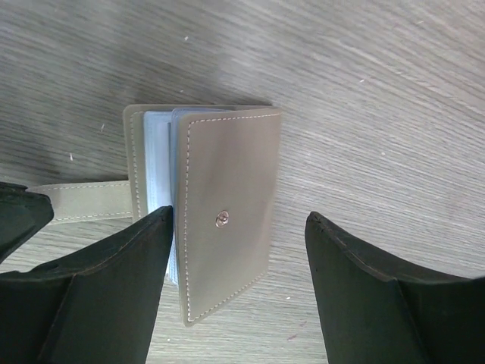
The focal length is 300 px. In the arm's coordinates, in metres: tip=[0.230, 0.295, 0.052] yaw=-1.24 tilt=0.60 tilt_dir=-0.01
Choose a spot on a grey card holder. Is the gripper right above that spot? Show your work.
Grey card holder: pixel (220, 170)
Spot straight below the gripper: (236, 214)
Gap right in the image ≈ -0.008 m
Gap up in the image ≈ 0.025 m
Image right, in the arm's axes = (cos(yaw), sin(yaw)) = (cos(-1.24), sin(-1.24)) = (0.325, -0.946)
Image up, in the arm's axes = (-sin(yaw), cos(yaw)) = (0.946, 0.325)
Move = gap right × image right + gap up × image up = -0.008 × (0.325, -0.946) + 0.025 × (0.946, 0.325) = (0.021, 0.016) m
Target = tip + move = (0.230, 0.295) + (0.021, 0.016) = (0.251, 0.311) m
Distance to move = √(0.021² + 0.016²) = 0.026 m
Lined up (within 0.02 m)? 0.026 ≥ 0.02, so no
